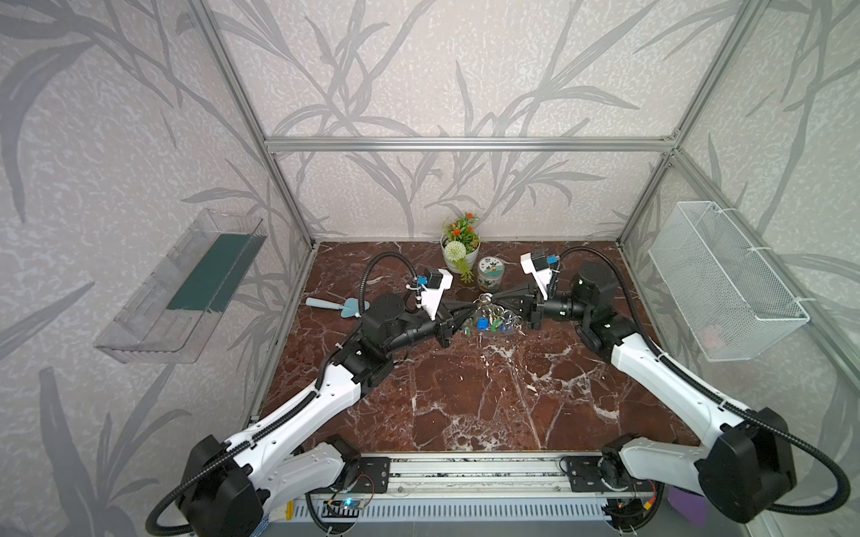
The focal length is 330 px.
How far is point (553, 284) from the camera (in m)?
0.626
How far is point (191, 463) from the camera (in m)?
0.410
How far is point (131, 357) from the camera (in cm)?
55.9
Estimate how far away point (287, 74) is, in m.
0.843
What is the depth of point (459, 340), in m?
0.980
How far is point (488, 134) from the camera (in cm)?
97.3
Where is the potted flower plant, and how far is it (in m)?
(460, 241), 1.026 m
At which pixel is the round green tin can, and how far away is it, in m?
(490, 268), 1.040 m
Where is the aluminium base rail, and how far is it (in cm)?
(429, 476), 76.0 cm
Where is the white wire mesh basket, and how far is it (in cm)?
(728, 318), 78.4 cm
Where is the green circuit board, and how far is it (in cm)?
(332, 508), 73.0 cm
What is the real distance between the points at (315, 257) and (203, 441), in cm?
86.5
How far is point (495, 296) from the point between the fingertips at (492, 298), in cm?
1.0
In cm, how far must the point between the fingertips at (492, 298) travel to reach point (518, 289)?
5.7
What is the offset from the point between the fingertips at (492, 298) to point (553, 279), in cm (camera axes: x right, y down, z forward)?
10.7, -4.3, -6.1
